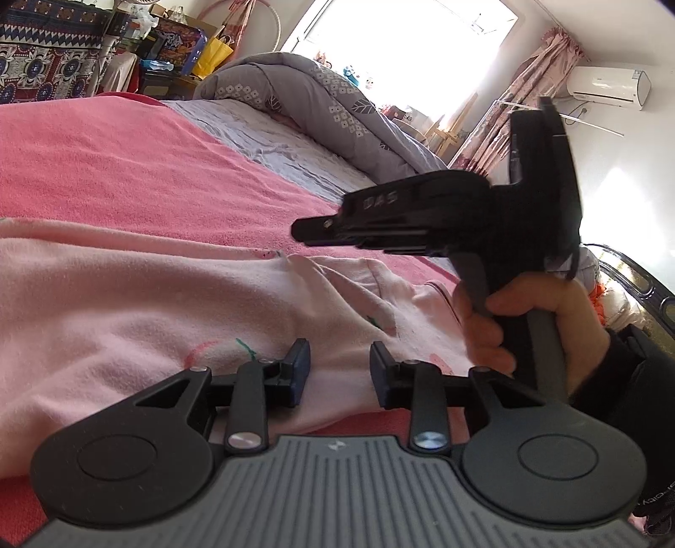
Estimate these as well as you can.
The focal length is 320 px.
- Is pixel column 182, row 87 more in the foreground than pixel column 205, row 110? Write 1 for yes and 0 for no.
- 0
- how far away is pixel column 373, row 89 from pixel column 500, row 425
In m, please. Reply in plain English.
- I'd say 3.148 m.
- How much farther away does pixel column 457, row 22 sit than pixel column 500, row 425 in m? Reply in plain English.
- 2.087 m farther.
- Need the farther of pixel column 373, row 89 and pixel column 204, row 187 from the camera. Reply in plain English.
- pixel column 373, row 89
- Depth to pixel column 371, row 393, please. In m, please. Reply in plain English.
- It's roughly 0.140 m from the lens.
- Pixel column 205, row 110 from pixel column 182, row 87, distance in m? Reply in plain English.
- 1.510 m
